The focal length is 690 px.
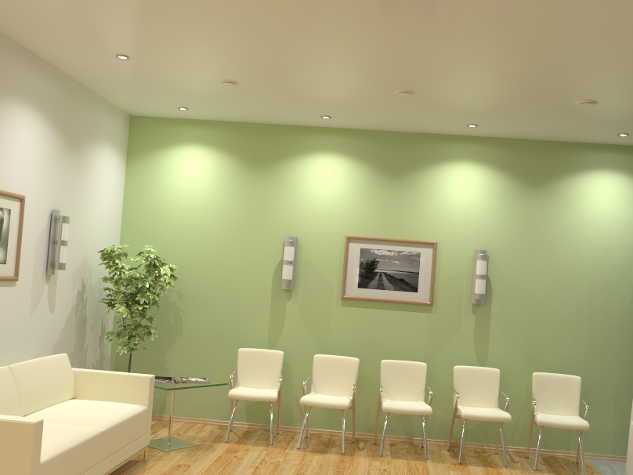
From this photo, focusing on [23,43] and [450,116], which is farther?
[450,116]

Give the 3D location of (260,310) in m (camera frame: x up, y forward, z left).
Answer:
(-0.81, 7.64, 0.61)

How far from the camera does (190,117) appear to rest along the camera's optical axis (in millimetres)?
7764

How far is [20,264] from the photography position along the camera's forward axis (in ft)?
19.0

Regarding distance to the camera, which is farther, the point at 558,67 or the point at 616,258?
the point at 616,258

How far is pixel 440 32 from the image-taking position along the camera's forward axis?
4.57 m

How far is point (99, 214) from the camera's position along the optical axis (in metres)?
7.26

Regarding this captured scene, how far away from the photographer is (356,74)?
566 cm

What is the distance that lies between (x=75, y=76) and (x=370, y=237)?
3.31 metres

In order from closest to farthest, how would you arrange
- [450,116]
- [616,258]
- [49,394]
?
1. [49,394]
2. [450,116]
3. [616,258]

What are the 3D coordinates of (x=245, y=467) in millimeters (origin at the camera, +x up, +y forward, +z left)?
(-1999, 6001, 616)

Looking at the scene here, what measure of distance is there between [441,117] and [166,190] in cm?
314

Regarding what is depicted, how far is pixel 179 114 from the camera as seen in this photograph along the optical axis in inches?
303

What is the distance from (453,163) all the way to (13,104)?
4.33 m

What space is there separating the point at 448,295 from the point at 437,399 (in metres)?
1.12

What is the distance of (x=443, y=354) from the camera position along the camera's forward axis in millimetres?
7402

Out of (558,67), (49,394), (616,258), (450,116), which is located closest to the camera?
(558,67)

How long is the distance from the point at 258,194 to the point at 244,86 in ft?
5.46

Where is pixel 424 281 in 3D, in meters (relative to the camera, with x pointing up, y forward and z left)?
(-0.48, 7.47, -1.17)

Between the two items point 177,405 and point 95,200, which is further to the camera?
point 177,405

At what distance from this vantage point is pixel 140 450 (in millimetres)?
5860

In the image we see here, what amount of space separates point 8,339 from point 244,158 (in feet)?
10.4

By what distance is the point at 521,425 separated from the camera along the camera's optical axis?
727 centimetres
